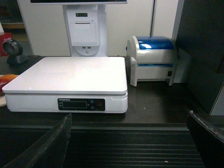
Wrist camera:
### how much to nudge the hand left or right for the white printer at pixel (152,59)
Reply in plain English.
The TCP must translate sideways to align with the white printer at pixel (152,59), by 12.2 centimeters to the right.

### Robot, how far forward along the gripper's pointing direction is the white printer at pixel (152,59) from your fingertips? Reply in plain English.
The fingertips would come level with the white printer at pixel (152,59) after a forward move of 41.8 centimeters.

